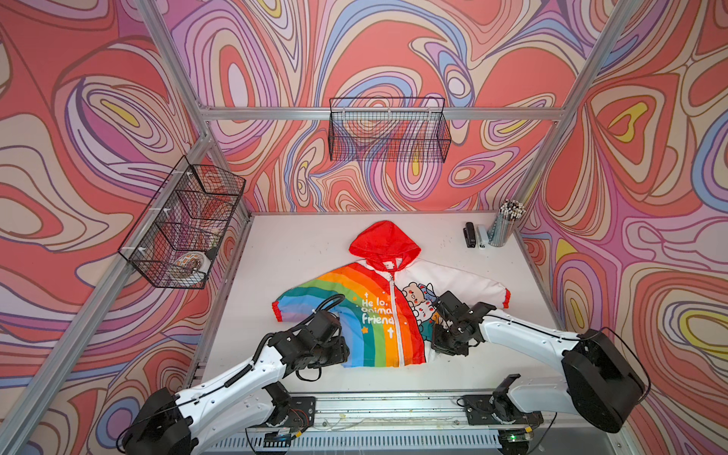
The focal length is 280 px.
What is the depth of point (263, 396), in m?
0.63
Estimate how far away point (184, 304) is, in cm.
85.8
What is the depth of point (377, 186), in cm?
116.6
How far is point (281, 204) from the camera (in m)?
1.23
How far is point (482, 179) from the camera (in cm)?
113.8
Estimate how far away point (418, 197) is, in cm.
121.0
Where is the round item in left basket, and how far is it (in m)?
(192, 265), 0.720 m
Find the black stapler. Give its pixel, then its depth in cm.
(469, 231), 111.4 cm
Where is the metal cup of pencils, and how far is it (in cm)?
(499, 229), 104.7 cm
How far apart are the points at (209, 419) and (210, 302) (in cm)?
63.4
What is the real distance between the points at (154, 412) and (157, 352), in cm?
41.2
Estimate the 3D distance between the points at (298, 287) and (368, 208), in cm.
48.2
